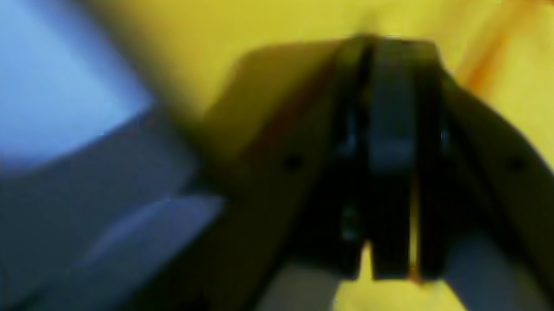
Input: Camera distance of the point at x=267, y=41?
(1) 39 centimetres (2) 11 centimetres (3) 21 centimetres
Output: 2
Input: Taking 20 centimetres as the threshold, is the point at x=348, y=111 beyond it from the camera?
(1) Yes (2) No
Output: 2
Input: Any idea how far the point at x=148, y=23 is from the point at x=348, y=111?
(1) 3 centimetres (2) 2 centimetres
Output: 1
